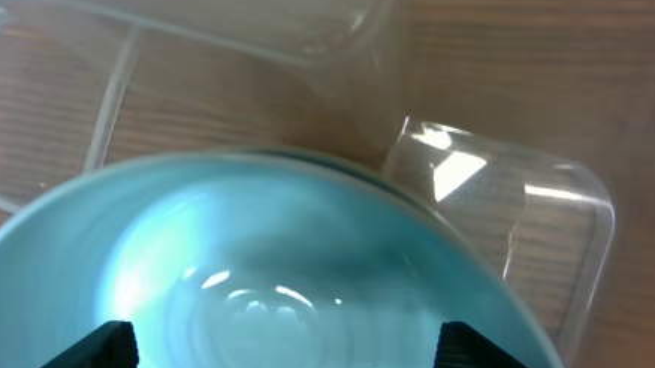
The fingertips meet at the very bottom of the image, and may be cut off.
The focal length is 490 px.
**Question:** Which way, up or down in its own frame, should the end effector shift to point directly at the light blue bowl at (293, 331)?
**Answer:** down

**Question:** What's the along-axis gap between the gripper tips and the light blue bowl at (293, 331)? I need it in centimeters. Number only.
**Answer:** 3.2

